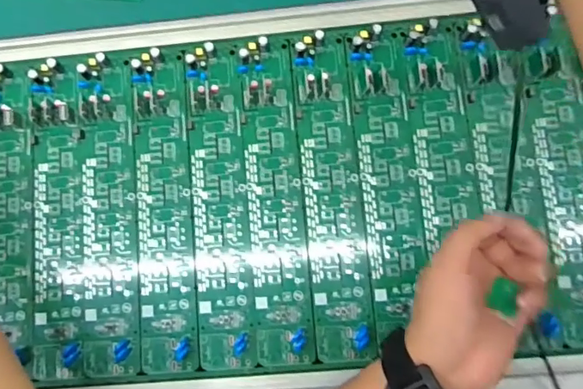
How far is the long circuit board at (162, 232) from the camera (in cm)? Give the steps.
Endpoints: (158, 48), (170, 374)
True span ≈ 27.9 cm
Span in pixels = √((170 − 158)² + (374 − 48)²) = 326 px
Focal length ≈ 500 px
Distance = focal length × true span ÷ span in pixels = 500 × 27.9 ÷ 326 = 42.8 cm
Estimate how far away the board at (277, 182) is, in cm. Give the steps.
Endpoints: (260, 35), (287, 365)
True span ≈ 28.2 cm
Span in pixels = √((287 − 260)² + (365 − 35)²) = 331 px
Distance = focal length × true span ÷ span in pixels = 500 × 28.2 ÷ 331 = 42.6 cm
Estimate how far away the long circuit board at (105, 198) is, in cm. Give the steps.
Endpoints: (107, 60), (111, 377)
True span ≈ 27.3 cm
Span in pixels = √((111 − 107)² + (377 − 60)²) = 317 px
Distance = focal length × true span ÷ span in pixels = 500 × 27.3 ÷ 317 = 43.1 cm
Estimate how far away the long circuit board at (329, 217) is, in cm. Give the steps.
Endpoints: (316, 31), (348, 363)
True span ≈ 27.6 cm
Span in pixels = √((348 − 316)² + (363 − 31)²) = 334 px
Distance = focal length × true span ÷ span in pixels = 500 × 27.6 ÷ 334 = 41.3 cm
